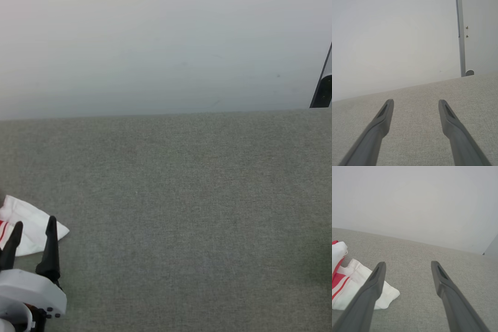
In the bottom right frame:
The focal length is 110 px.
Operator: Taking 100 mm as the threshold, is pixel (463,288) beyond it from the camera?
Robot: Yes.
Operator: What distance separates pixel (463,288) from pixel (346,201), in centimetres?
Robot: 54.8 cm.
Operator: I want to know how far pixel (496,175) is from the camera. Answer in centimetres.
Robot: 47.6 cm.
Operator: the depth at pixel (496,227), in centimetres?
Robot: 63.4 cm.
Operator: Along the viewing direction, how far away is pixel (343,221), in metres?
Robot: 0.525 m.
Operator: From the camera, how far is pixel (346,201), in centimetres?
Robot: 47.4 cm.
